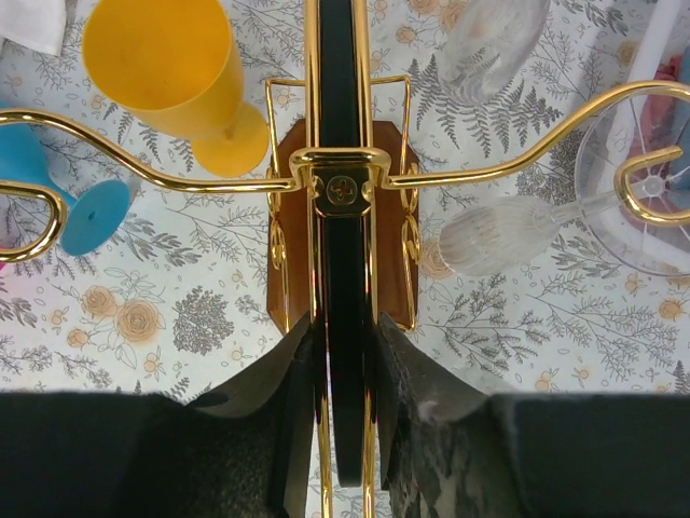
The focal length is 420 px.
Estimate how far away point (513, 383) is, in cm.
40.0
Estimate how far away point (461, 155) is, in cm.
40.8
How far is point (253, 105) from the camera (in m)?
0.404
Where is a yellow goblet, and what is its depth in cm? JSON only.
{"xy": [162, 56], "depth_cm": 27.2}
